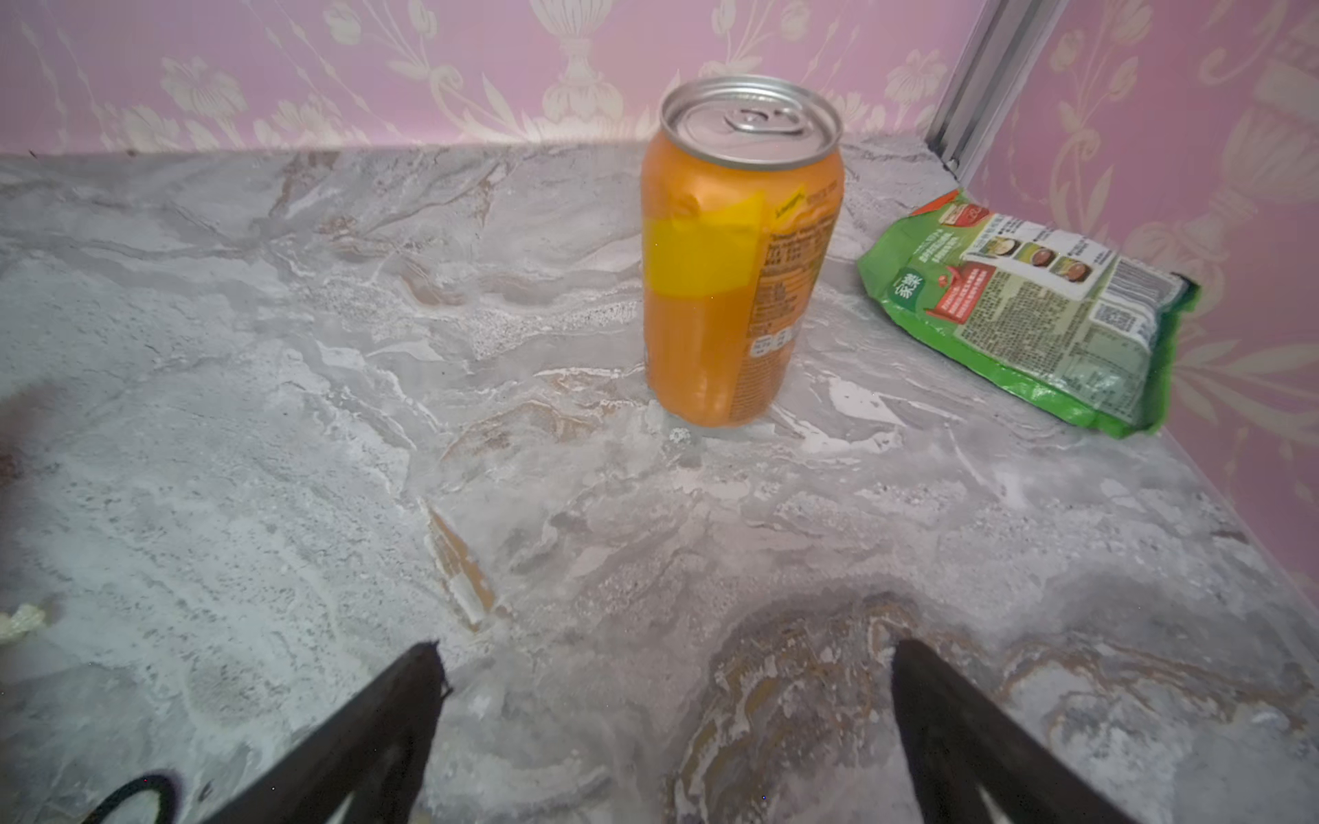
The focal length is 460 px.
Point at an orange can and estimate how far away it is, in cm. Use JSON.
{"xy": [740, 250], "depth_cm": 13.4}
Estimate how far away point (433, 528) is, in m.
0.184
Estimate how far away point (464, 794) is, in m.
0.139
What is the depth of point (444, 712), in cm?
15.0
